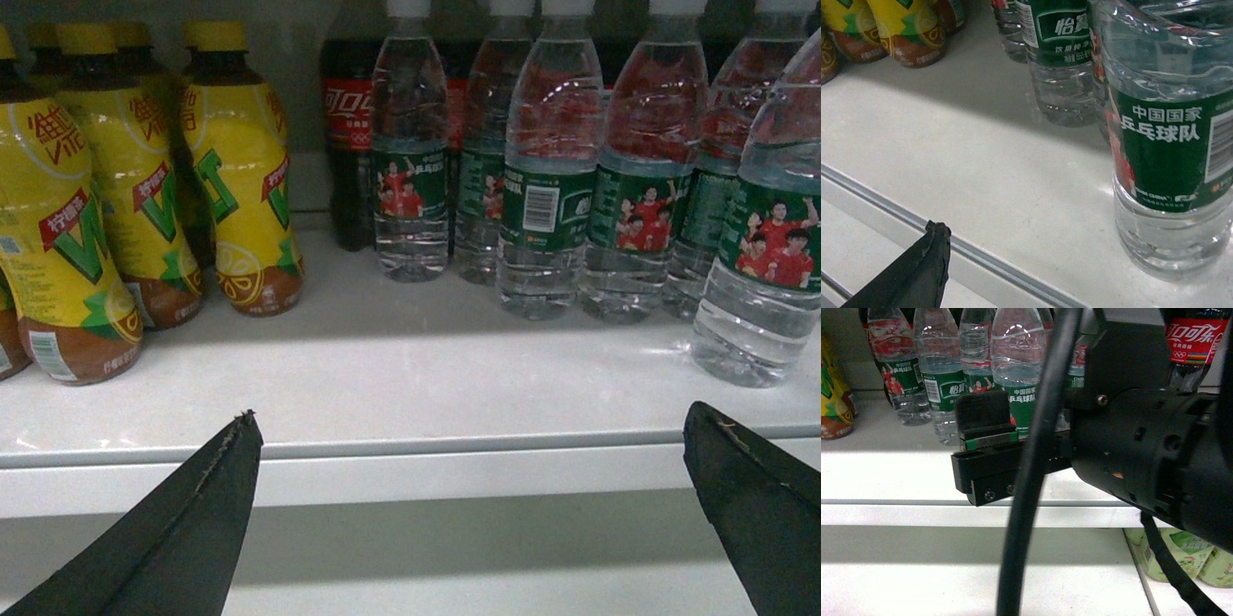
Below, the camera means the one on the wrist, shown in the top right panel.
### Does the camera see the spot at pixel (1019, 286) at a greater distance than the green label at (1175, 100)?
yes

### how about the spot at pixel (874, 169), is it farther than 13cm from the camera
yes

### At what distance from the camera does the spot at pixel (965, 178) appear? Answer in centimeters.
approximately 29.7cm

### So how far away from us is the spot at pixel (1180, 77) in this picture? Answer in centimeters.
approximately 10.9cm

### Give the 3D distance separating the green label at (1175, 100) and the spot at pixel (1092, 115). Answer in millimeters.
approximately 186mm

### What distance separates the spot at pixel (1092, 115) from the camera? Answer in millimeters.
approximately 298mm

